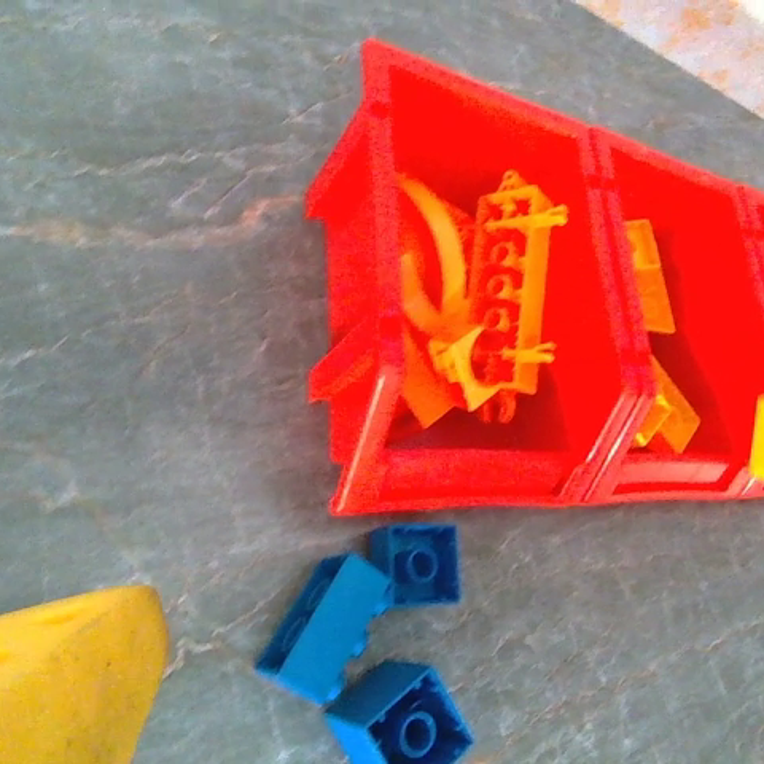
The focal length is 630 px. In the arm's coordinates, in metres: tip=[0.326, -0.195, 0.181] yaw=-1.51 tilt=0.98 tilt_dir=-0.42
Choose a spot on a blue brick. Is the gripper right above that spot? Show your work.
Blue brick: at (320, 632)
Going straight down, the gripper lands at: (209, 626)
Error right in the image ≈ 0.030 m
Error up in the image ≈ -0.002 m
Image right, in the arm's axes = (cos(yaw), sin(yaw)) = (cos(-1.51), sin(-1.51)) = (0.061, -0.998)
Image up, in the arm's axes = (-sin(yaw), cos(yaw)) = (0.998, 0.061)
Move = error right × image right + error up × image up = 0.030 × (0.061, -0.998) + (-0.002) × (0.998, 0.061) = (0.000, -0.030) m
Goal = tip + move = (0.326, -0.195) + (0.000, -0.030) = (0.326, -0.225) m
Distance to move = √(0.000² + (-0.030)²) = 0.030 m
Lined up (within 0.02 m)? 0.030 ≥ 0.02, so no
